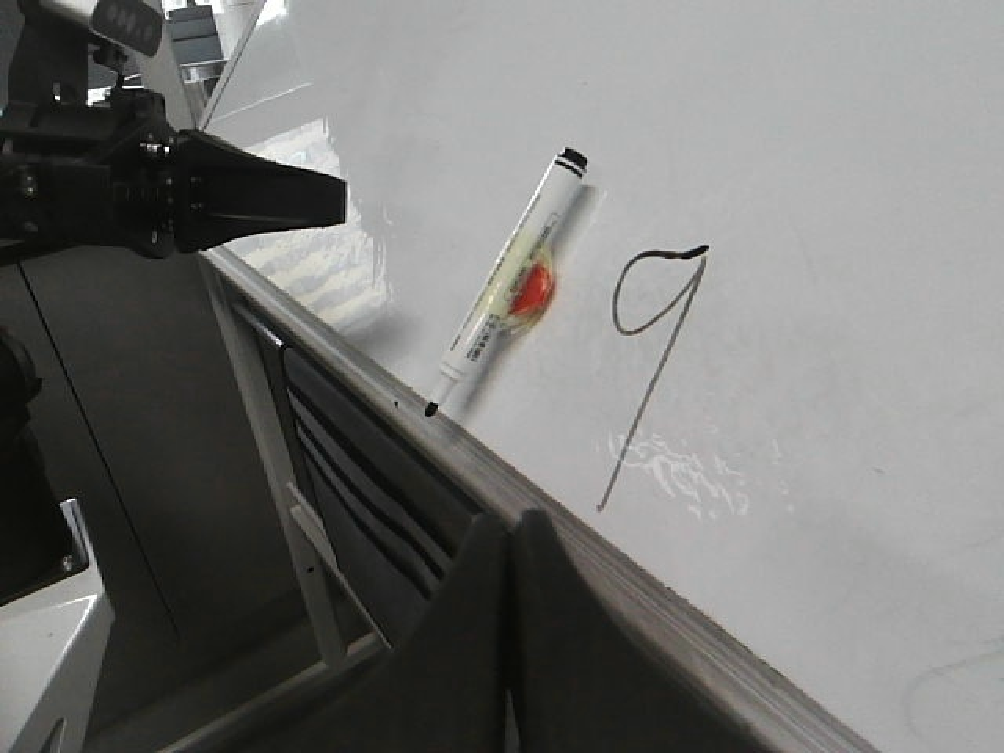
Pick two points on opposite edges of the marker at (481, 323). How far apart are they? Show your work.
Real size ≈ 14.4 cm
Edge pixels: (429, 416), (578, 153)
Size in pixels = sqrt((578 - 429)^2 + (416 - 153)^2) = 302 px
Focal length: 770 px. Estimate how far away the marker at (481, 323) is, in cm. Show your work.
Depth = focal length * real size / size in pixels = 770 * 14.4 / 302 = 36.7 cm
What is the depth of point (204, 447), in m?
1.12
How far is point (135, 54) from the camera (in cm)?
36.0
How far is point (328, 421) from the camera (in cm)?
50.7
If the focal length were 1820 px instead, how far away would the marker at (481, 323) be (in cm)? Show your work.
Depth = focal length * real size / size in pixels = 1820 * 14.4 / 302 = 86.8 cm
